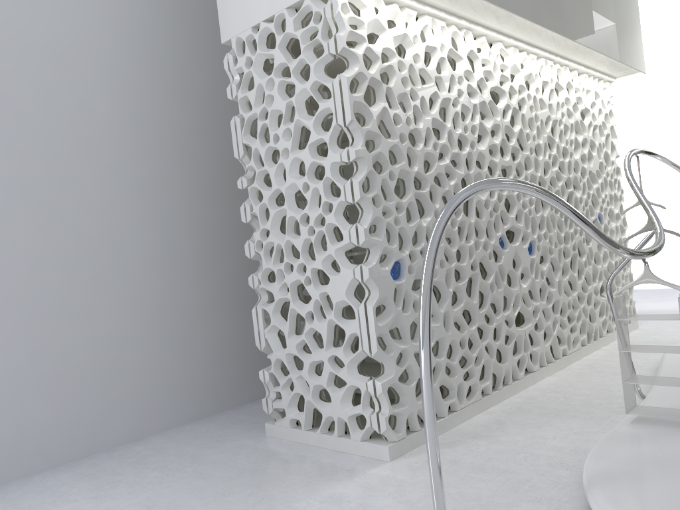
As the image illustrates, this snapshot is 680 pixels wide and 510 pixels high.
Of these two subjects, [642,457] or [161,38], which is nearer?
[642,457]

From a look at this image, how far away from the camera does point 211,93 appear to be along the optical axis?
576 cm

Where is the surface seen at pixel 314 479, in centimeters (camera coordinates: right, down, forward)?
(-16, 139, 364)

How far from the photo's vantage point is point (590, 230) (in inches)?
120

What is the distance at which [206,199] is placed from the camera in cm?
562

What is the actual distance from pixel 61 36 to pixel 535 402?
15.8 feet

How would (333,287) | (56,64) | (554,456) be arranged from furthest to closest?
1. (56,64)
2. (333,287)
3. (554,456)

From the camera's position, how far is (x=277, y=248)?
14.4 feet

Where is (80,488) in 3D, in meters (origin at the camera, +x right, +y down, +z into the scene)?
(-1.74, 1.57, 3.95)

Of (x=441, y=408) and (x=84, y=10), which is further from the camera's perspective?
(x=84, y=10)

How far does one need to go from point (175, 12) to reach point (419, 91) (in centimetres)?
267

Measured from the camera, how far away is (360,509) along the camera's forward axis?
124 inches

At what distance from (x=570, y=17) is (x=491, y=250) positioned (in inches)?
96.2

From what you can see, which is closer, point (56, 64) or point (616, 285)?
point (56, 64)

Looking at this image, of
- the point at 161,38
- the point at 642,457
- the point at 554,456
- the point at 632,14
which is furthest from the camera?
the point at 632,14

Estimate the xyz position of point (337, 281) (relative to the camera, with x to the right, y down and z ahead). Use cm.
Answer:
(-2, 18, 398)

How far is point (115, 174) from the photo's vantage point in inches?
196

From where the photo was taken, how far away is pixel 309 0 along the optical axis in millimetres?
3940

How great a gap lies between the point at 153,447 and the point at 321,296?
192 cm

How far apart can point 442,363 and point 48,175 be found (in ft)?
11.0

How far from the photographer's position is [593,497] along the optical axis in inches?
107

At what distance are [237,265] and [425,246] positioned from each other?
7.45 ft

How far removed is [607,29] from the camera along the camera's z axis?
6.27m
